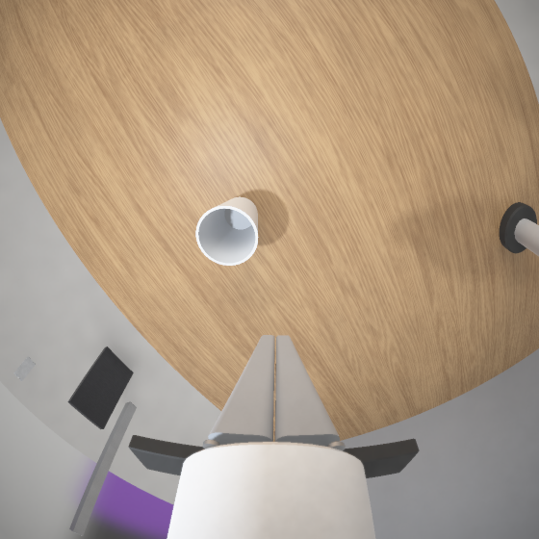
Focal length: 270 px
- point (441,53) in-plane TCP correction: Right: 22.8 centimeters, up: 25.3 centimeters.
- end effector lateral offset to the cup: Left: 6.4 centimeters.
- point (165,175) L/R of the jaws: Left.
